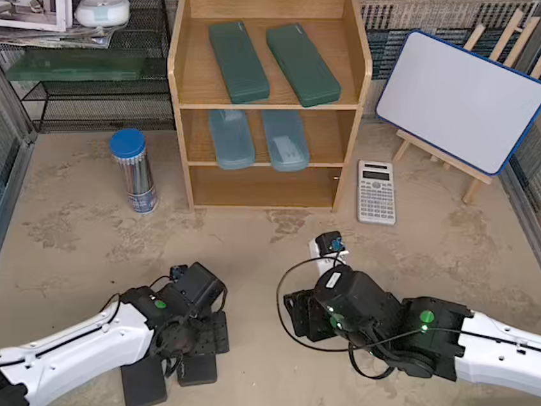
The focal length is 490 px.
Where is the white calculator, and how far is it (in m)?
(376, 180), 1.097 m
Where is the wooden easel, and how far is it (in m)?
(538, 63), 0.909 m
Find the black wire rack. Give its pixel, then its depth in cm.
(48, 105), 118.6 cm
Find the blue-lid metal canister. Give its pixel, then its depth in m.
(127, 146), 0.920 m
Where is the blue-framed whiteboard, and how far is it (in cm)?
(482, 110), 94.4 cm
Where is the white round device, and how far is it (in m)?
(100, 10), 0.876 m
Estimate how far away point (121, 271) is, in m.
0.971
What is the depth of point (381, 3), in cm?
102.2
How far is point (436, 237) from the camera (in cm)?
102.0
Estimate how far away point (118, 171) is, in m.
0.954
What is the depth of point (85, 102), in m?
1.208
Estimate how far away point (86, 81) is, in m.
0.932
